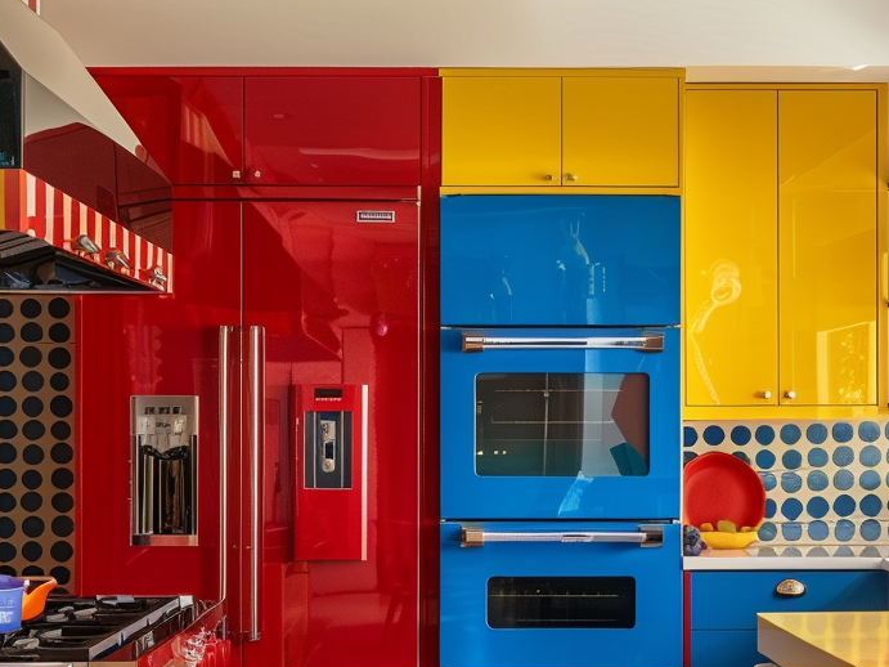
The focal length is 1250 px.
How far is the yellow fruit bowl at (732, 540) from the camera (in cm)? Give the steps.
Edges: (702, 539), (757, 538)
Actual span ≈ 18.1 cm
Span in pixels = √((757 − 702)² + (539 − 538)²) = 55 px
Distance from the camera = focal length × actual span ÷ span in pixels = 1250 × 18.1 ÷ 55 = 411.4 cm
